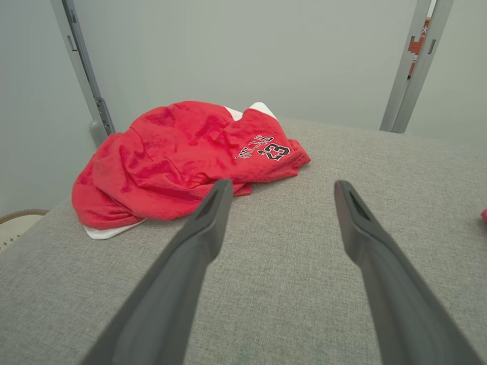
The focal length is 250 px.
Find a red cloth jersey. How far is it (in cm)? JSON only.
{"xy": [157, 165], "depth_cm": 25.7}
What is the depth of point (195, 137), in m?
0.35
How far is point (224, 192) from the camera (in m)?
0.10
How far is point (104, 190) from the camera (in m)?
0.23
